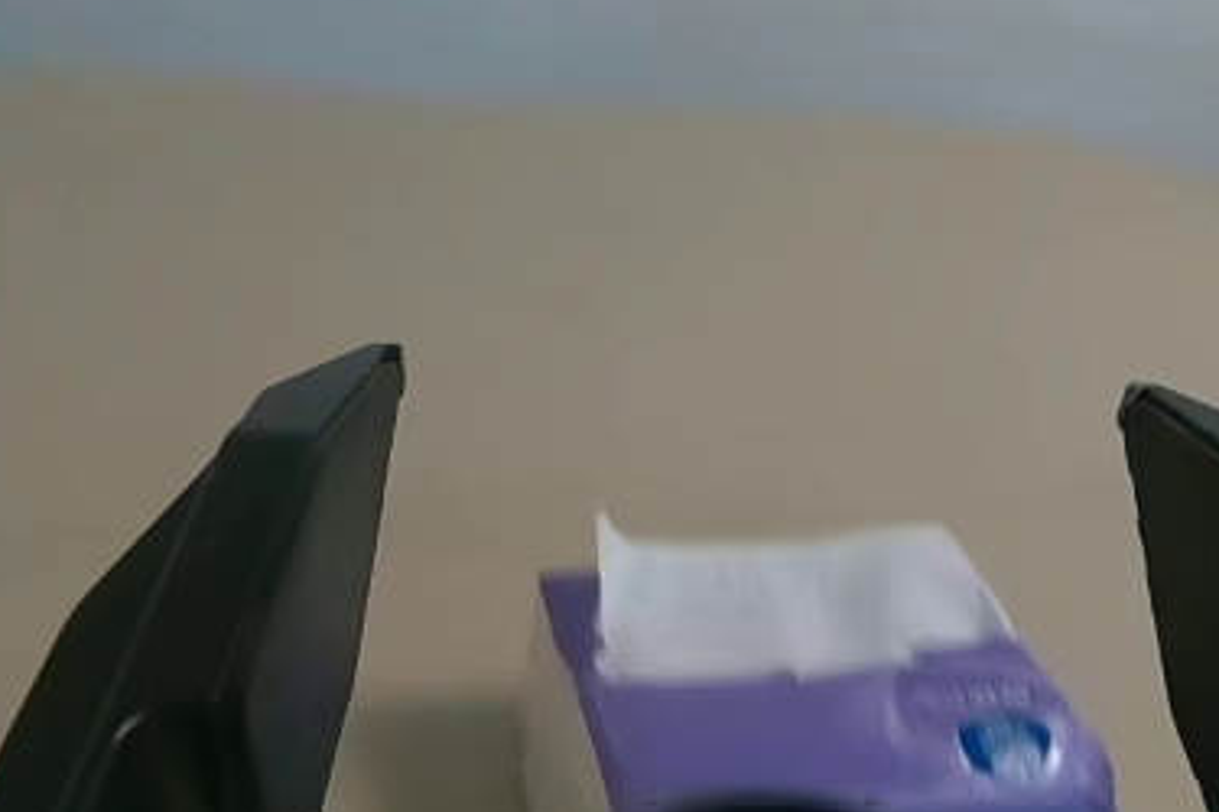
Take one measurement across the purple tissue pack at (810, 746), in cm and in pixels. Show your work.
Physical size ≈ 13.4 cm
Edge pixels: (528, 705), (1114, 791)
Size in pixels = √((1114 - 528)² + (791 - 705)²) = 592 px
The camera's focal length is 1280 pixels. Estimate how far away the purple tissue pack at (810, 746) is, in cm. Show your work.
Depth = focal length × physical size / size in pixels = 1280 × 13.4 / 592 = 29.0 cm
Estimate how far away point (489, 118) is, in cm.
91.2
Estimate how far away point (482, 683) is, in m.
0.368
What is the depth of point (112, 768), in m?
0.075
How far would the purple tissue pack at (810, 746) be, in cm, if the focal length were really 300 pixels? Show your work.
Depth = focal length × physical size / size in pixels = 300 × 13.4 / 592 = 6.8 cm
